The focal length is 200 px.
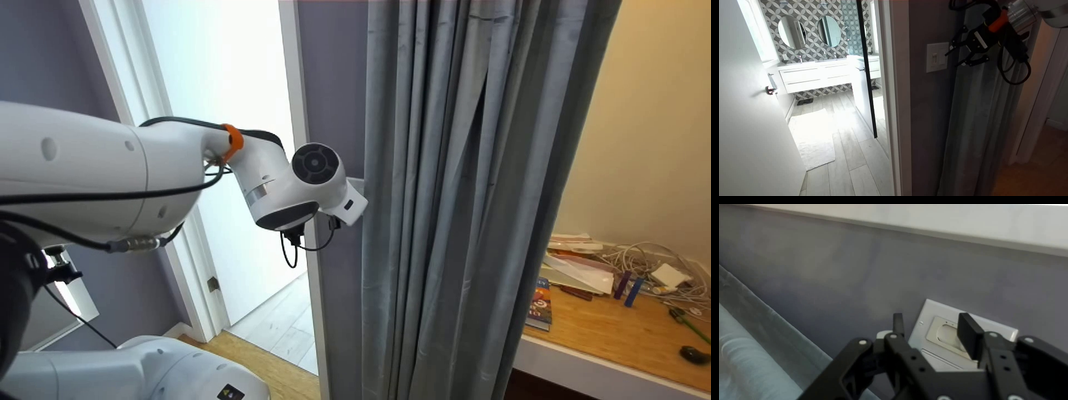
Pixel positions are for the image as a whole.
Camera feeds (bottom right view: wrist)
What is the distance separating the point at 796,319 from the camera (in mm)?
374

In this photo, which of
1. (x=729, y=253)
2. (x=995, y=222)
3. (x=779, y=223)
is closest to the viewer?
(x=995, y=222)

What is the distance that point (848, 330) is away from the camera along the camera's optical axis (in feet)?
1.042

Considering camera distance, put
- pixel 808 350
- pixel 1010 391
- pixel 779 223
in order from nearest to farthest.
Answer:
pixel 1010 391
pixel 808 350
pixel 779 223

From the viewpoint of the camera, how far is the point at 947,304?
0.257m

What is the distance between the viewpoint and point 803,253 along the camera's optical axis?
0.420m

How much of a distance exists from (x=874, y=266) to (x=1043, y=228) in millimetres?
224

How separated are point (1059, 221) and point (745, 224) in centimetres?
73.8

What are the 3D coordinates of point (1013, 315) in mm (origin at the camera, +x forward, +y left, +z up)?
(220, -130, -14)

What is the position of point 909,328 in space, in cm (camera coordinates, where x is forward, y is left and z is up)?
(27.3, -2.0, -3.5)

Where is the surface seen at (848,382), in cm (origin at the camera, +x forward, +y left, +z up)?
(9.0, 2.1, -3.6)

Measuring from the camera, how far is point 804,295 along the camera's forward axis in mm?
383

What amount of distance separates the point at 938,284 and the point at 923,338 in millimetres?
75

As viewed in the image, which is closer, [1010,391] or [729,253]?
[1010,391]

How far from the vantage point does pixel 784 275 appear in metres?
0.427

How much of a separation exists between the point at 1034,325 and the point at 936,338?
10.4cm

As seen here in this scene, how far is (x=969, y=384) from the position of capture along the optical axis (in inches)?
3.43

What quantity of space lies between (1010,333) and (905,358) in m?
0.167

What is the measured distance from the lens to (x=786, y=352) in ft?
1.054

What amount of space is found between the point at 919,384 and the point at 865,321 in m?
0.237

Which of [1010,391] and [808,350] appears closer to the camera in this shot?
[1010,391]

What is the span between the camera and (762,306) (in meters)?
0.381

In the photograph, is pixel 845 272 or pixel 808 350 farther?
pixel 845 272
